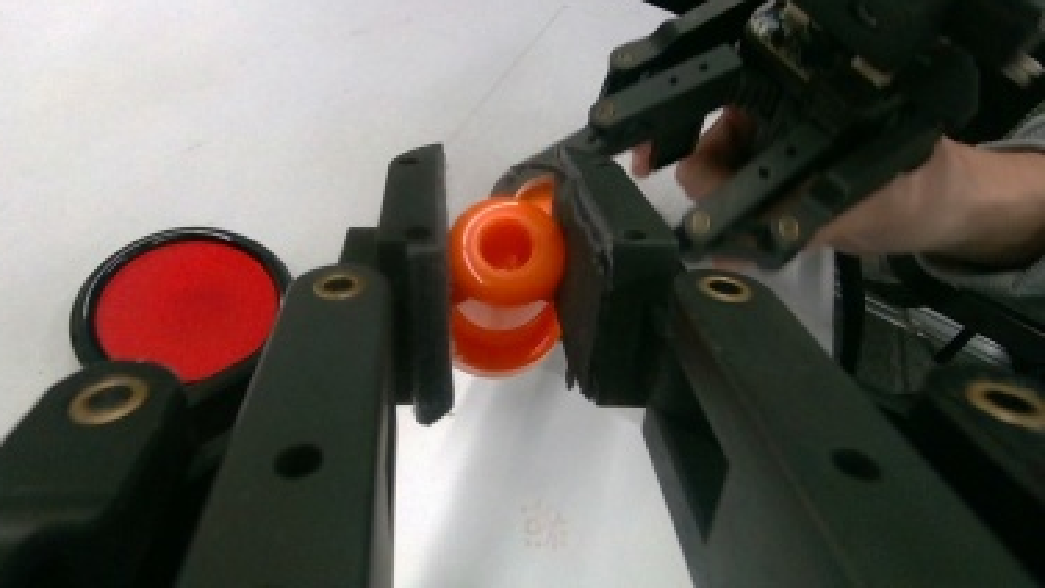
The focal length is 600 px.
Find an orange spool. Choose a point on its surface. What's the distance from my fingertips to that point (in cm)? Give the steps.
Where the fingertips would meet: pixel (484, 229), depth ~ 10.8 cm
Orange spool: pixel (508, 253), depth ~ 10.3 cm
Ahead = object depth - fingertip depth = 10.3 - 10.8 = -0.5 cm
Right of the fingertips ~ 0.4 cm
Down from the fingertips ~ 0.4 cm
Straight-line distance = sqrt(ahead**2 + right**2 + down**2) = sqrt((-0.5)**2 + 0.4**2 + 0.4**2) = 0.8 cm
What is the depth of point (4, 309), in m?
0.19
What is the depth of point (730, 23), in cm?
19.2
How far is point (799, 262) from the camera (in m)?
0.30
